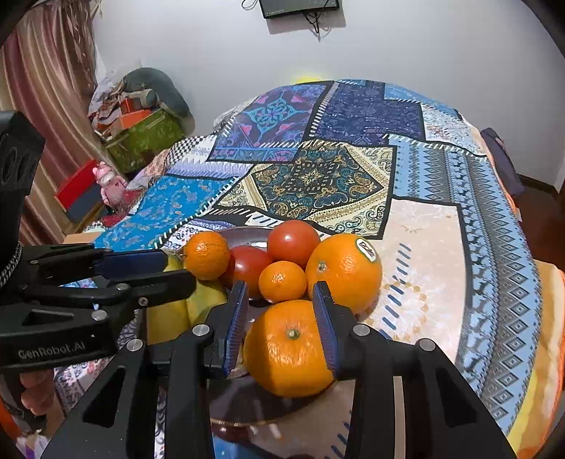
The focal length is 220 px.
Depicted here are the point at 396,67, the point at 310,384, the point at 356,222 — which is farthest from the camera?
the point at 396,67

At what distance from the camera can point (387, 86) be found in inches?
16.85

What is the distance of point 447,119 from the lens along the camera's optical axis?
32.1 centimetres

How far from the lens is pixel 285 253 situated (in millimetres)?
186

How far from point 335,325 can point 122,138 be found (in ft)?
5.196

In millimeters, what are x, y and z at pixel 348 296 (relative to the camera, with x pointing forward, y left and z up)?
(141, -44, -45)

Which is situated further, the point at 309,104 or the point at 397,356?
the point at 309,104

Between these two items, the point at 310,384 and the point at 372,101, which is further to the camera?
the point at 372,101

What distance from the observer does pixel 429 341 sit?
0.206 ft

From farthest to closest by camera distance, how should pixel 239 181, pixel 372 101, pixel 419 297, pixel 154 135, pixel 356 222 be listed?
pixel 154 135 > pixel 372 101 > pixel 239 181 > pixel 356 222 > pixel 419 297

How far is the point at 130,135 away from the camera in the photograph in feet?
3.499

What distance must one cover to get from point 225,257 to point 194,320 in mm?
54

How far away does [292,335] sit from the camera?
0.118 meters

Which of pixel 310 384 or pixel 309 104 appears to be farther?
pixel 309 104

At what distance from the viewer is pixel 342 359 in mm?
65

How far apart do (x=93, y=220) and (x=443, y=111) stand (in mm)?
1255

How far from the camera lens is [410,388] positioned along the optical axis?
0.177ft

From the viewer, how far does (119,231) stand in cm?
31.3

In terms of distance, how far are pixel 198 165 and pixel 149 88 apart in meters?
1.272

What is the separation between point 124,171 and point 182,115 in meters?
0.593

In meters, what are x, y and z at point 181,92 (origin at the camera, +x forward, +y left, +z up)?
(1.247, 0.702, 0.975)

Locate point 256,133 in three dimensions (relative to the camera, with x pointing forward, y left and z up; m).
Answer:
(0.429, 0.052, 0.197)

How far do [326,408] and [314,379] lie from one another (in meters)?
0.045
